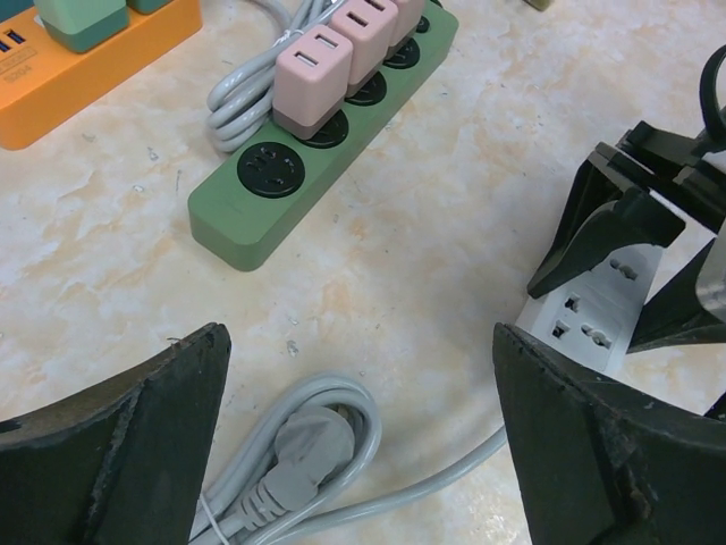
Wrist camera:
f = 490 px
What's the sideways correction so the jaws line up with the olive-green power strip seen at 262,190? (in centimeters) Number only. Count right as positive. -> -5.2
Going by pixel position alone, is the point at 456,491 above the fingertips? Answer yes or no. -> no
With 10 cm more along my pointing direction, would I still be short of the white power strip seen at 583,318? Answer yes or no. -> no
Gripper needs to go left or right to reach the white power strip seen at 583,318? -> right
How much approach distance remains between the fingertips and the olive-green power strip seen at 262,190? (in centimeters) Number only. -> 11.9
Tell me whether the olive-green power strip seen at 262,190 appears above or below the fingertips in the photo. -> above
